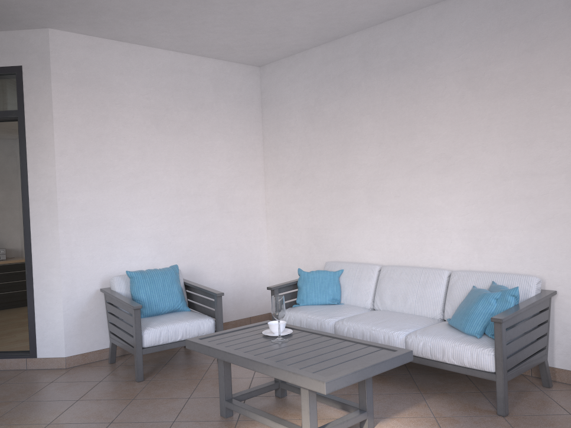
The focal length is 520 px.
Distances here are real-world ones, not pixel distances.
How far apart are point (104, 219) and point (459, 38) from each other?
11.1 ft

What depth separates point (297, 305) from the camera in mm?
4704

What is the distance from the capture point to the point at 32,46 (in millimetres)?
4439

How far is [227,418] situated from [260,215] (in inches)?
116

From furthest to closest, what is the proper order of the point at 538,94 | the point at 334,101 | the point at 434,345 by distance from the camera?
the point at 334,101
the point at 538,94
the point at 434,345

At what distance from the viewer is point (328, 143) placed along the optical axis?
17.1ft

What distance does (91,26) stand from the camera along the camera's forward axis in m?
4.43

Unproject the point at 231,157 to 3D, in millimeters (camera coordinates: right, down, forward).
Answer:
(-582, -607, 5668)

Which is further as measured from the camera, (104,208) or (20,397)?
(104,208)

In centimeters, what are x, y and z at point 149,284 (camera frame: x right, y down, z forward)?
(-117, 61, 452)

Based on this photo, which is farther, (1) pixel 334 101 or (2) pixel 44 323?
(1) pixel 334 101

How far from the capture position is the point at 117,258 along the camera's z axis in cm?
479

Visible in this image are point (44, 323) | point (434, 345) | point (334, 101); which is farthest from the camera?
point (334, 101)

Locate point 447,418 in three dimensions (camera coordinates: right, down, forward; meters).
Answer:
(0.97, 1.23, 3.13)

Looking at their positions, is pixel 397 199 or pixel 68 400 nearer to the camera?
pixel 68 400

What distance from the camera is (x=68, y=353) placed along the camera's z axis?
4491mm

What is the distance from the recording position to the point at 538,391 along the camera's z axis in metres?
3.52

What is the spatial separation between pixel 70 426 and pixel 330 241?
9.43 feet

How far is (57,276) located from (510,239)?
3673 mm

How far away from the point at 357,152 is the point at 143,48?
227cm

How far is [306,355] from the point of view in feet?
9.68

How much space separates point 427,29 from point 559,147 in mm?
1476

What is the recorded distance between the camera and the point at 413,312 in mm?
4156
